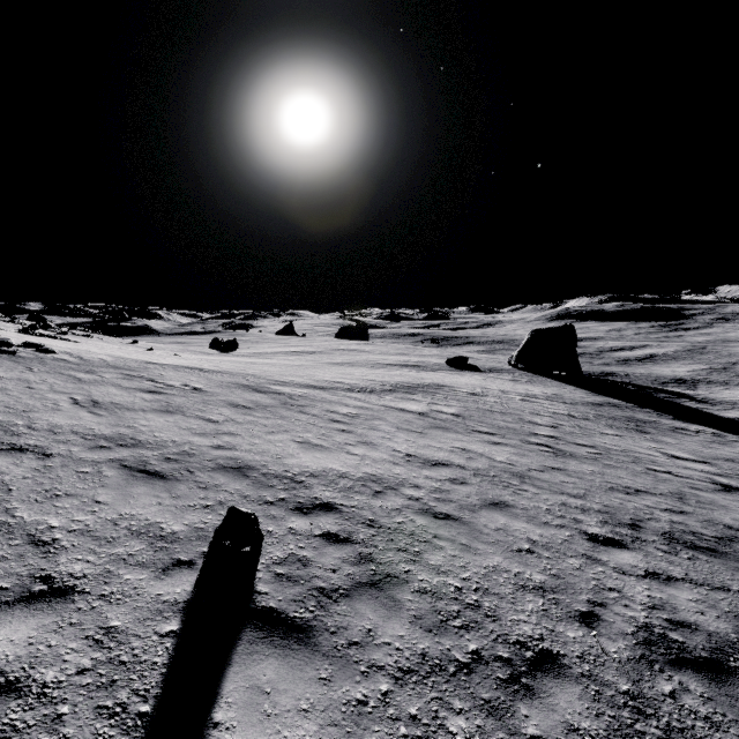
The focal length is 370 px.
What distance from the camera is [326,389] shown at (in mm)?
19062

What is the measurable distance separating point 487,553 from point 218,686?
183 inches

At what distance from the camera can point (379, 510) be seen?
7.41 m

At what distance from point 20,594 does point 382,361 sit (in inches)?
1558

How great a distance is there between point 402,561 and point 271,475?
11.4 ft

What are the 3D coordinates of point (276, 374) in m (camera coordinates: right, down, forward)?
(-5.71, 0.32, 22.70)

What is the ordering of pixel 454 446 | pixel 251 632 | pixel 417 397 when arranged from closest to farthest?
pixel 251 632 → pixel 454 446 → pixel 417 397

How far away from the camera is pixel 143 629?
4.05m

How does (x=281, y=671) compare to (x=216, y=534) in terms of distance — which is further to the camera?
(x=216, y=534)

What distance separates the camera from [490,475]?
10141 millimetres

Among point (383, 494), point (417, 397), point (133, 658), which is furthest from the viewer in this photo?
point (417, 397)

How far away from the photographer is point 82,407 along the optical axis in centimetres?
972

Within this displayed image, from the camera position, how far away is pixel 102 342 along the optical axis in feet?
124

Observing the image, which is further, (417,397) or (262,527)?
(417,397)

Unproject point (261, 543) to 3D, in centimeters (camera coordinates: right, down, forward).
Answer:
(-172, 277, 589)

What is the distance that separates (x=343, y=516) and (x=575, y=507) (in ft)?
19.2

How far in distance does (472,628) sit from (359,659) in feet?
5.41

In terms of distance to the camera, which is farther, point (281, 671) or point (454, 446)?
point (454, 446)

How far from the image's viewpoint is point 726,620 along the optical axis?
5828 millimetres

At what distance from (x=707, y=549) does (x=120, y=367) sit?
19683 mm

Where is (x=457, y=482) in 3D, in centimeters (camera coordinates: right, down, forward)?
(223, 284, 934)

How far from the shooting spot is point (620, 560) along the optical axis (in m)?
7.02

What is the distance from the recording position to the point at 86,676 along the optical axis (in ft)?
11.4
